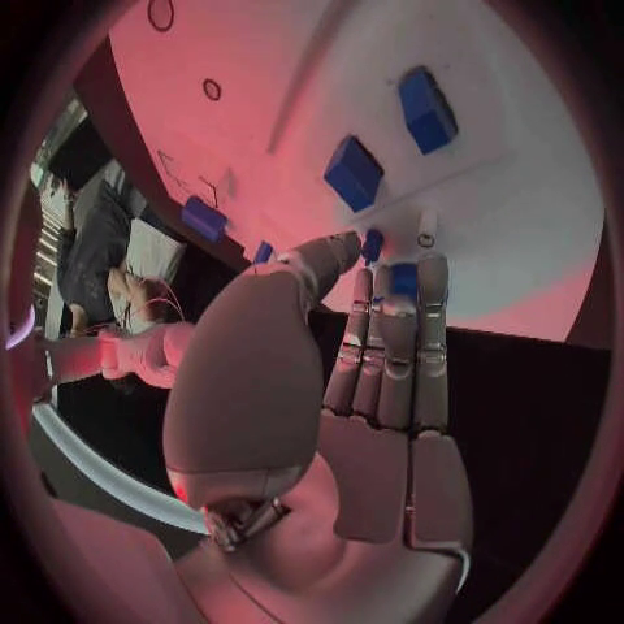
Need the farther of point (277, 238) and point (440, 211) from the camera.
point (277, 238)
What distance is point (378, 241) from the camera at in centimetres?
~11.1 centimeters
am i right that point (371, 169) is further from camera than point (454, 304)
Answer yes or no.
no
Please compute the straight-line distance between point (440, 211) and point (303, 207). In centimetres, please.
~9.3 centimeters
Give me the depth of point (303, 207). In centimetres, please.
~12.5 centimeters
